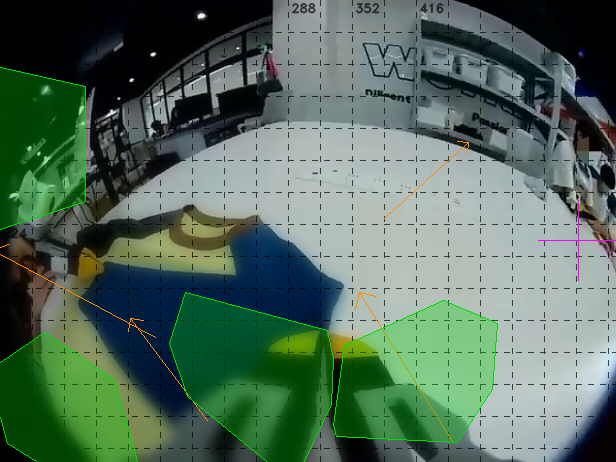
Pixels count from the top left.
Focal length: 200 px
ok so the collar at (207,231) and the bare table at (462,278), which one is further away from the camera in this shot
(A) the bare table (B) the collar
B
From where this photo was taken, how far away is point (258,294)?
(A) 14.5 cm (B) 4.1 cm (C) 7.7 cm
A
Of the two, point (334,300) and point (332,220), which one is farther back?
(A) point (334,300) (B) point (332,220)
B
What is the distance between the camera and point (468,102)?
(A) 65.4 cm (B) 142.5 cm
B
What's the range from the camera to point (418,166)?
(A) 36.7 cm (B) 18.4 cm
A
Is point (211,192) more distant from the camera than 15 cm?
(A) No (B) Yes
B
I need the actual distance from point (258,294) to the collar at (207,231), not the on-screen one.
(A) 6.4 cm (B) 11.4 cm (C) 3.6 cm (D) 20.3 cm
B
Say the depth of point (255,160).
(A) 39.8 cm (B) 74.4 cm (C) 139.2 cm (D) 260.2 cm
A
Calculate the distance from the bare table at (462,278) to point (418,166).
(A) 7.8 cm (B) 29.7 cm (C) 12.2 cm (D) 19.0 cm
B
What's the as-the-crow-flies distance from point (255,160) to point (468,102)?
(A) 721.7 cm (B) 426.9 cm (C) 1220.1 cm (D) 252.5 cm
D
